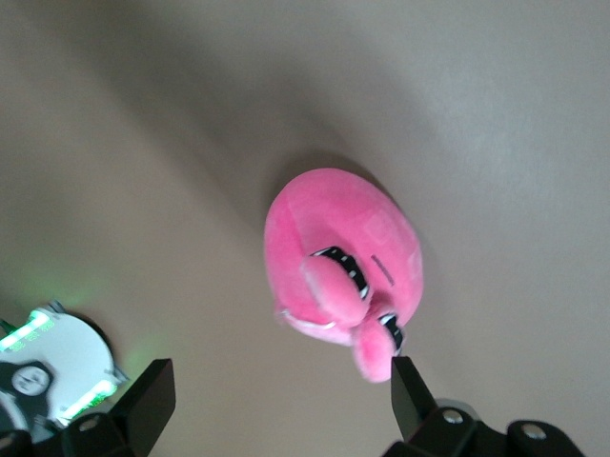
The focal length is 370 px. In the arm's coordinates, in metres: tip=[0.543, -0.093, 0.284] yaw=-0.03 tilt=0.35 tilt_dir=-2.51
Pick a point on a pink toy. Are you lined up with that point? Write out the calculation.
Pink toy: at (344, 254)
Where the gripper would land: (328, 273)
Error right in the picture ≈ 0.005 m
Error up in the picture ≈ 0.002 m
Picture right, in the arm's axes = (cos(yaw), sin(yaw)) = (cos(-0.03), sin(-0.03)) = (1.000, -0.030)
Picture up, in the arm's axes = (-sin(yaw), cos(yaw)) = (0.030, 1.000)
Move = error right × picture right + error up × picture up = 0.005 × (1.000, -0.030) + 0.002 × (0.030, 1.000) = (0.005, 0.002) m
New position = tip + move = (0.543, -0.093) + (0.005, 0.002) = (0.548, -0.091) m
Length of the move = √(0.005² + 0.002²) = 0.005 m
Lined up (within 0.02 m)? 0.005 < 0.02, so yes
